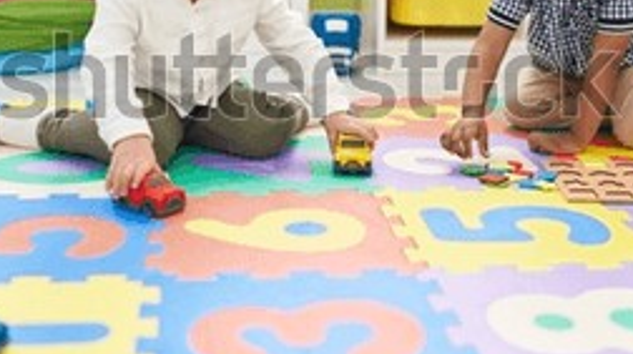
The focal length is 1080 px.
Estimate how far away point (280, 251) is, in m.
1.22
